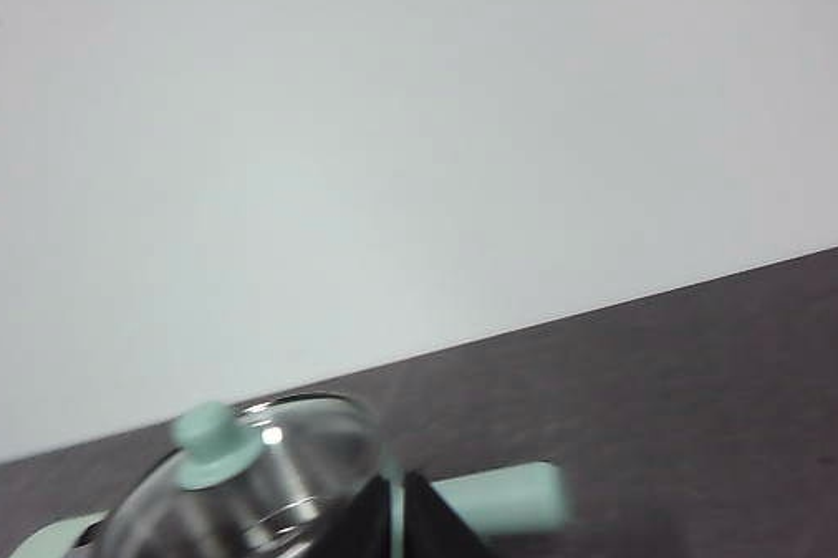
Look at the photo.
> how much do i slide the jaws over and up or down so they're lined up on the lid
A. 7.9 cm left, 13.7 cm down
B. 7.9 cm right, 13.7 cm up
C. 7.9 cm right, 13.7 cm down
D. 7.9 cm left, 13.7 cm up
A
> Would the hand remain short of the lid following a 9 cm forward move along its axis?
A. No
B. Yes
B
